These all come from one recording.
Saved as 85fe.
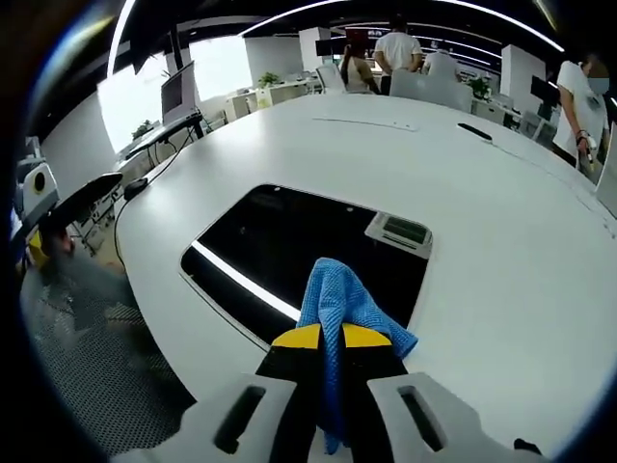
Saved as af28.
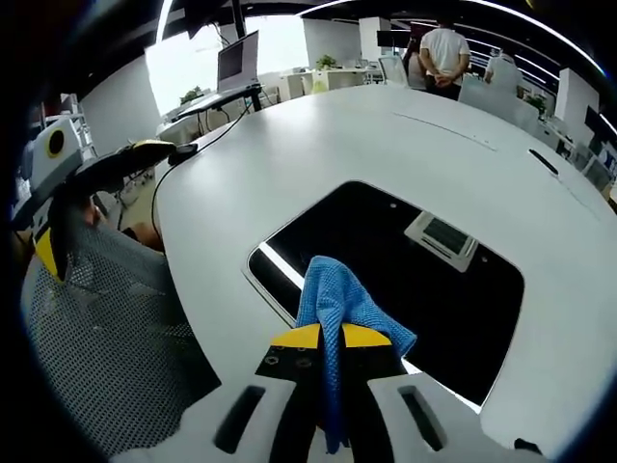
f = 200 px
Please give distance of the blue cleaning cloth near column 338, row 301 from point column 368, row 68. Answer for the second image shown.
418.3 cm.

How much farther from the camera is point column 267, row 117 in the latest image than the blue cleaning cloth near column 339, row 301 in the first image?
42.5 cm.

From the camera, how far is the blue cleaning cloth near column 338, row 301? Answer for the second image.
11.2 cm.

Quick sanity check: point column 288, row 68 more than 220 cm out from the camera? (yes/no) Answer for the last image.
Yes.

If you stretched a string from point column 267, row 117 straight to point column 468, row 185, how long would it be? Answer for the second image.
56.6 cm.

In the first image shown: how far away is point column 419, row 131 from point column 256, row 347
50.1 cm.

